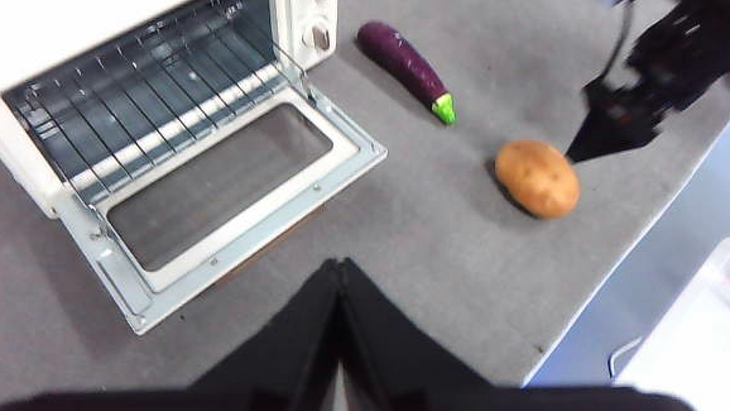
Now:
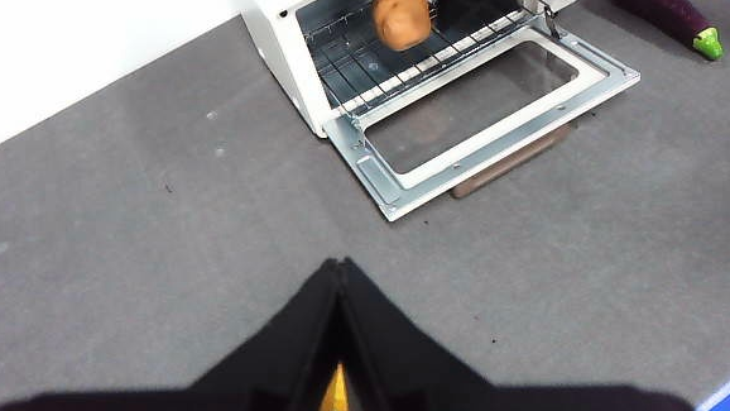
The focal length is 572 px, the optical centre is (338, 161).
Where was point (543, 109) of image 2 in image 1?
[300, 187]
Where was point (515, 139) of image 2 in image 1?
[273, 227]
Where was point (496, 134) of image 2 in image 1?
[254, 219]
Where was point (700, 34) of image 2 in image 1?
[437, 101]
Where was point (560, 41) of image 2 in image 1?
[315, 105]
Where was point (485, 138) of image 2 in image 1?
[242, 224]
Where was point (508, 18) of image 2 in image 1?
[265, 74]
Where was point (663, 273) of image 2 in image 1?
hidden
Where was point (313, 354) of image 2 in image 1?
on the gripper
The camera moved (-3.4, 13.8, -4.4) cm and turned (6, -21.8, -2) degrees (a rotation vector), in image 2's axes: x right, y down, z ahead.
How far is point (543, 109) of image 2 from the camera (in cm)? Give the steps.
Same point in image 1: (300, 187)
Lens distortion: small
With the camera's turn undone = (300, 187) rotated by (-6, 21.8, 2) degrees = (523, 254)
Shift in y = 254 − 109 = 145 px
Pixels from centre = 254 − 161 = 93 px
Depth = (focal length × move down − pixels from centre × move ahead) / shift = (572 × 13.8 − 93 × (-4.4)) / 145 = (7893.6 − (-409.2)) / 145 = 8302.8 / 145 = 57.3 cm
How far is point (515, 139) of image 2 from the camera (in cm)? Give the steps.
Same point in image 1: (273, 227)
Lens distortion: small
With the camera's turn undone = (273, 227) rotated by (-6, 21.8, 2) degrees = (492, 294)
Shift in y = 294 − 139 = 155 px
Pixels from centre = 294 − 161 = 133 px
Depth = (focal length × move down − pixels from centre × move ahead) / shift = (572 × 13.8 − 133 × (-4.4)) / 155 = (7893.6 − (-585.2)) / 155 = 8478.8 / 155 = 54.7 cm
